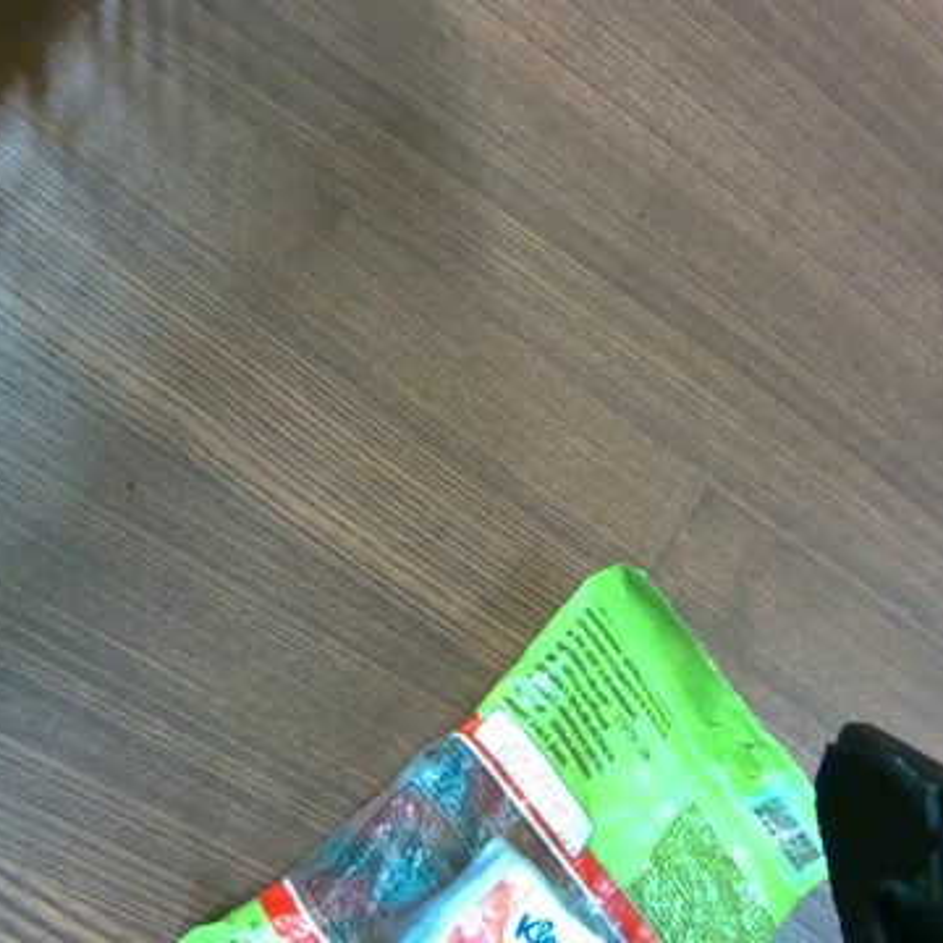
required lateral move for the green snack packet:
Right
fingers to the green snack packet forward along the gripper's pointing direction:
0.12 m
